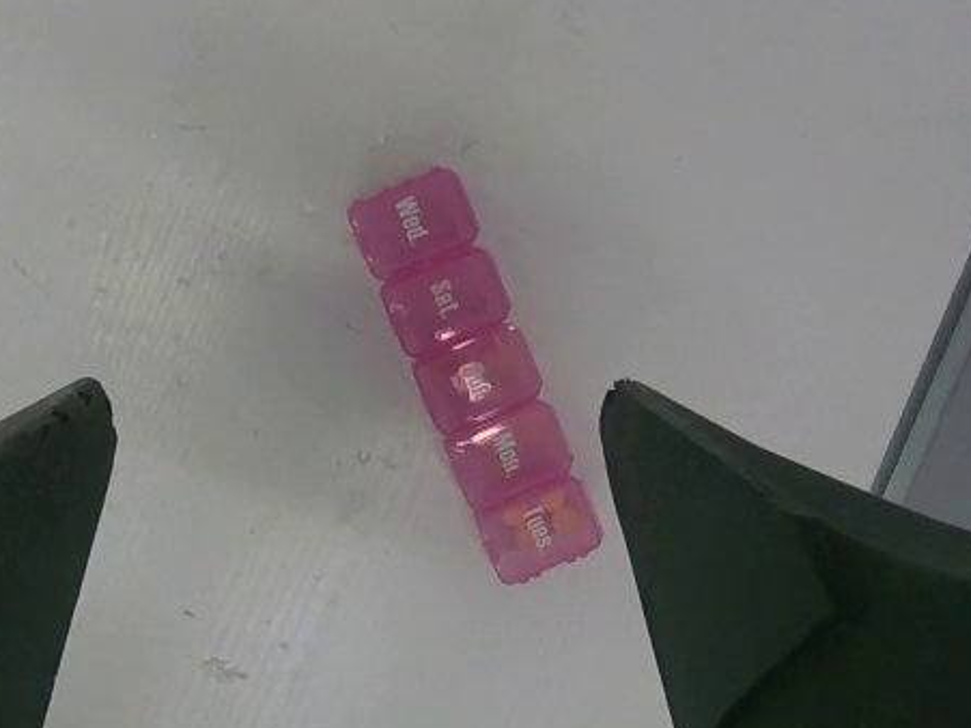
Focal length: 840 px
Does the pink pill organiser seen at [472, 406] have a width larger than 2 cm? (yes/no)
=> Yes.
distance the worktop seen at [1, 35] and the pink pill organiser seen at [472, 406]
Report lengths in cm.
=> About 20.8 cm.
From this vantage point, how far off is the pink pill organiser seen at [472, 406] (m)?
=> About 0.281 m.
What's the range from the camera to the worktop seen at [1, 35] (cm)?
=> About 29.1 cm.
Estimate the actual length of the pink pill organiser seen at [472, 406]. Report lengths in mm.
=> About 139 mm.
